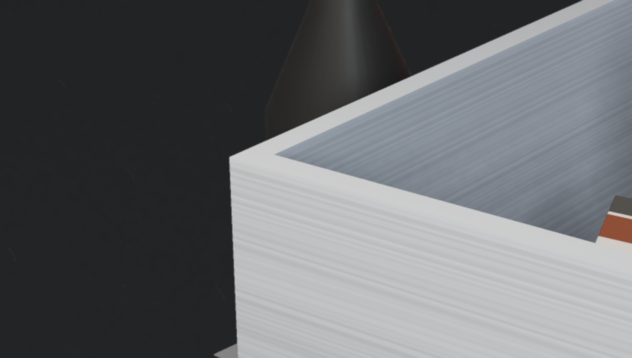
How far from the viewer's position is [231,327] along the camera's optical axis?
2625 millimetres

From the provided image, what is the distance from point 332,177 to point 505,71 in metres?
0.172

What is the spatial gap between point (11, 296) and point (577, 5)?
1.905 meters

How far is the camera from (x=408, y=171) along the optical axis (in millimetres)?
830

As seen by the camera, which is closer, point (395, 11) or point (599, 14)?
point (599, 14)

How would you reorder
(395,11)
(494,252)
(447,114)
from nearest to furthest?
(494,252)
(447,114)
(395,11)

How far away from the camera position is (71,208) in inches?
119.38

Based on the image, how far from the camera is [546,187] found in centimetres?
92.6

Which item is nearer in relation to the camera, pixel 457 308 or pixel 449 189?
pixel 457 308

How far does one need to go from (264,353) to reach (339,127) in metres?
0.097

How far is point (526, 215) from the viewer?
3.010 ft

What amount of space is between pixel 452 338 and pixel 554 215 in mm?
246

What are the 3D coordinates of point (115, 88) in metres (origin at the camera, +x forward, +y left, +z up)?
(3.570, 0.375, 0.169)

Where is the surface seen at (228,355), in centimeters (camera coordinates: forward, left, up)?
(107.5, 4.9, -9.9)

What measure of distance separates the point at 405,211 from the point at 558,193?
0.822 ft

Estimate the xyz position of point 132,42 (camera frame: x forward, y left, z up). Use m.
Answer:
(3.832, 0.368, 0.274)

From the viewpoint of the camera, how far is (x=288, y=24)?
391.5 cm

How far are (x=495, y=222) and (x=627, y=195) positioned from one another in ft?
1.063

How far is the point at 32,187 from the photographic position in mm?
3119

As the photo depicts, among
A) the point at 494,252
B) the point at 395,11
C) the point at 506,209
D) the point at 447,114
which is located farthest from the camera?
the point at 395,11

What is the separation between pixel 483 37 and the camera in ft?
12.485

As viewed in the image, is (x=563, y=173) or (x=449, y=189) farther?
(x=563, y=173)

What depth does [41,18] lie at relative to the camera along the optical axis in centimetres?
399.9
